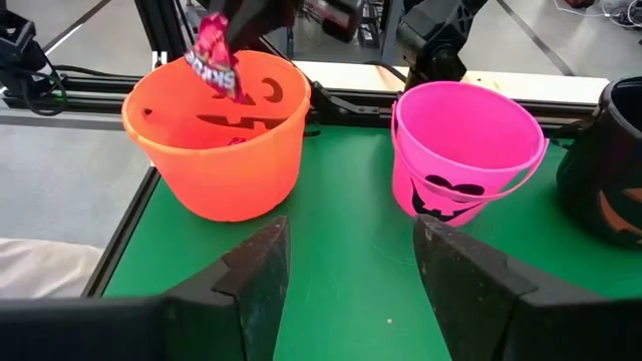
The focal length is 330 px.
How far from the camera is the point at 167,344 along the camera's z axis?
37 millimetres

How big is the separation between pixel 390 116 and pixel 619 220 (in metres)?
0.295

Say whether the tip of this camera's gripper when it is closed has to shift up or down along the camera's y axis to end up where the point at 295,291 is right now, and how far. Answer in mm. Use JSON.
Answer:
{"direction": "down", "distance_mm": 95}

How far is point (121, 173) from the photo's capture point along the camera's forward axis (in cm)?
147.8

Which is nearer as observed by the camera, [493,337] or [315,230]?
[493,337]

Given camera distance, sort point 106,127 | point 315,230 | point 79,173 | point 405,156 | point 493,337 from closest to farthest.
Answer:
point 493,337
point 405,156
point 315,230
point 79,173
point 106,127

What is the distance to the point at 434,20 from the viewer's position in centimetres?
40.1

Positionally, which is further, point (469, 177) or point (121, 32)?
point (121, 32)

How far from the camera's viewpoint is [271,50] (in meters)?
0.418

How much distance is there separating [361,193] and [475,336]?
342 mm

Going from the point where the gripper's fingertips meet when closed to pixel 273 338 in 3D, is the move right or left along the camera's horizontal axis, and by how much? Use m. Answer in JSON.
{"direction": "left", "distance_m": 0.023}

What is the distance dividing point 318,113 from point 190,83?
190mm

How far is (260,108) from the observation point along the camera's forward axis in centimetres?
41.3

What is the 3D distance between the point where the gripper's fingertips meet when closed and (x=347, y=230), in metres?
0.271

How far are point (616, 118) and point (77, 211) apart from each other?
5.437 feet

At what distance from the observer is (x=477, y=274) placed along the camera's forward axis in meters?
0.071

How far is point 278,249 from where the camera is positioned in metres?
0.088

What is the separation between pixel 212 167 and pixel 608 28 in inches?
159.86

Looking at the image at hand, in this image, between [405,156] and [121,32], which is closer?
[405,156]

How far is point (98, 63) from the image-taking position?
7.087 feet

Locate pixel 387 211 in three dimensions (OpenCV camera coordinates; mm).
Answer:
(83, 40, 396)

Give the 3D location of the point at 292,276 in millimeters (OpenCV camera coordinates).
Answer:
(-28, 101, 336)

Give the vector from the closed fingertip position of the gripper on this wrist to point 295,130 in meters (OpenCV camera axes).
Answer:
(-0.033, -0.063, 0.198)

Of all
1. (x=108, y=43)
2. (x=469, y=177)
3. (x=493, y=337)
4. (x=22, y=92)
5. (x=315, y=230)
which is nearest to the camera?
(x=493, y=337)

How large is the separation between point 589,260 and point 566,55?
9.791 ft

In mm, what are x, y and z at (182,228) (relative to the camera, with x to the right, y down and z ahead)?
(-157, 57, 369)

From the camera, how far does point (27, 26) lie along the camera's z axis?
1.506 ft
